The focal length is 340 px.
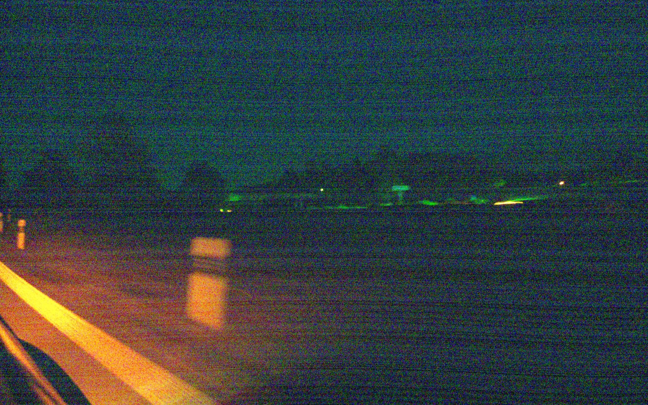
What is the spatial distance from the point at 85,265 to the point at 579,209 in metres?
28.6

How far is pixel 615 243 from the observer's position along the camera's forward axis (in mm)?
11294

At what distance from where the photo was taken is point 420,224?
24868mm

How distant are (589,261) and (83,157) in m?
40.9

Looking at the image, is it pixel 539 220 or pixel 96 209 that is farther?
pixel 96 209

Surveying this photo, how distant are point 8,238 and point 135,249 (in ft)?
31.2

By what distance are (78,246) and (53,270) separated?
614 centimetres

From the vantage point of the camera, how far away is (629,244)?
10.8m

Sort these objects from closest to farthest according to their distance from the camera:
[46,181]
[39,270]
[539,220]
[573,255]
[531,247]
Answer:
[39,270] → [573,255] → [531,247] → [539,220] → [46,181]

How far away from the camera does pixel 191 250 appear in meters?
11.9

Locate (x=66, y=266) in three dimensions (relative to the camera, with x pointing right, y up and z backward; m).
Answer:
(-6.29, -1.59, -8.40)

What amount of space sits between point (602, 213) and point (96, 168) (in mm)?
44420

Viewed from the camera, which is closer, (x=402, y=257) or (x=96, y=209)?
(x=402, y=257)

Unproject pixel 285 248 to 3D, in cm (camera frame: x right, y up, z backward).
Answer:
(-120, -165, -1216)

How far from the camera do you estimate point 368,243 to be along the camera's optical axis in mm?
13019

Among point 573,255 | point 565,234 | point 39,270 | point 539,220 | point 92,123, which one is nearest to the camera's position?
point 39,270

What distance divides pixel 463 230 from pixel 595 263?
1072 cm

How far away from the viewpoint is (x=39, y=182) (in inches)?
2539

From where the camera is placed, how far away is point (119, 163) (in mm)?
34577

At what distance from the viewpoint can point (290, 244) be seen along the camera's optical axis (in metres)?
13.4

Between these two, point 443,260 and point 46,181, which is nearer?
point 443,260

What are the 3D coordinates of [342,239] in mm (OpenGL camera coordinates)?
(1061, -1647, -15055)

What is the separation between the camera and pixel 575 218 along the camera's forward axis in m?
21.2
